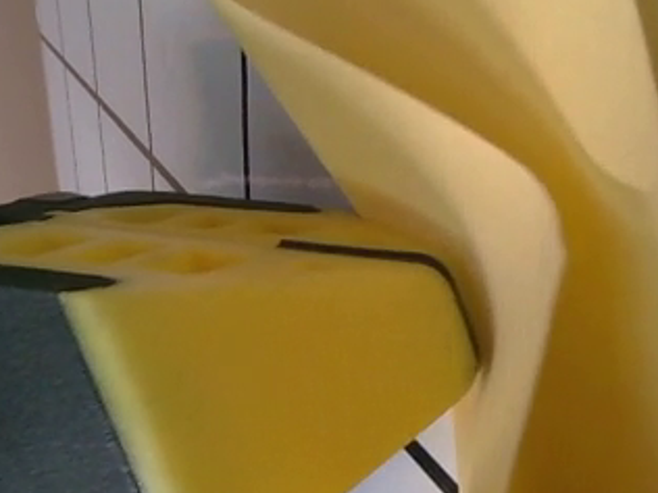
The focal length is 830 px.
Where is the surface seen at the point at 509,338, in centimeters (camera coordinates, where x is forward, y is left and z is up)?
(9.1, -2.0, -1.0)

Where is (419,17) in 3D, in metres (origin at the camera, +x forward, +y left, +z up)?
(0.102, -0.011, 0.028)

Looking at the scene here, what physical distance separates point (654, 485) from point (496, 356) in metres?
0.024

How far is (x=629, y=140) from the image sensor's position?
72mm

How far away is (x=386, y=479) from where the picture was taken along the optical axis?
137 mm

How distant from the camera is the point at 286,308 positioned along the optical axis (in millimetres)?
84

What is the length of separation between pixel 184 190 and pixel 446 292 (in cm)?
16.3

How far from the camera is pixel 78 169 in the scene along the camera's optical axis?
1.511ft

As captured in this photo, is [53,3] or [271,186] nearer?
[271,186]

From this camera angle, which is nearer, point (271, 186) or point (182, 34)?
point (271, 186)

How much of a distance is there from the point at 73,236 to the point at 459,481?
59 millimetres

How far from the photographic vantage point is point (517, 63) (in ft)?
0.277

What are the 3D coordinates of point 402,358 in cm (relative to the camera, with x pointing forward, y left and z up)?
(8.9, -0.8, -1.2)

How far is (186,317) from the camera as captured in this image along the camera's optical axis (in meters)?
0.082

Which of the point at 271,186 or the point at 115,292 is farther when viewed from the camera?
the point at 271,186

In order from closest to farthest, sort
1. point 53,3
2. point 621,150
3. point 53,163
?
point 621,150 → point 53,3 → point 53,163

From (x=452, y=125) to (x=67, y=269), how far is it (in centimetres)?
4.5

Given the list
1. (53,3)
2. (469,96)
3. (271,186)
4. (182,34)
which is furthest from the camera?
(53,3)

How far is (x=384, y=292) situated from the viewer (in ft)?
0.288

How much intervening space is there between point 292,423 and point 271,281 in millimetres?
15

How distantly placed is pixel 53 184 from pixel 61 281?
21.06 inches

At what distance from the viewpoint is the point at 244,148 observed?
0.184 m

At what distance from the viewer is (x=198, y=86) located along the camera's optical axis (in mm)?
214
